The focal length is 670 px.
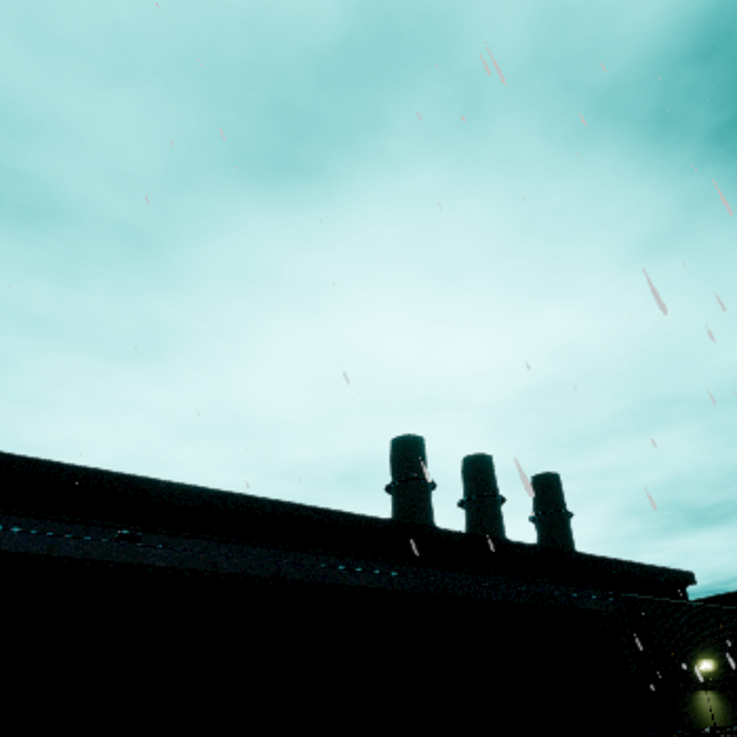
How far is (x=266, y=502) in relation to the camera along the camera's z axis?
76.8ft

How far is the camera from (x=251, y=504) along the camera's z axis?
75.6 feet

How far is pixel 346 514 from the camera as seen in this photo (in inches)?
991

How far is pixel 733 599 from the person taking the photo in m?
45.3

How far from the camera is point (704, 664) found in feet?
71.5
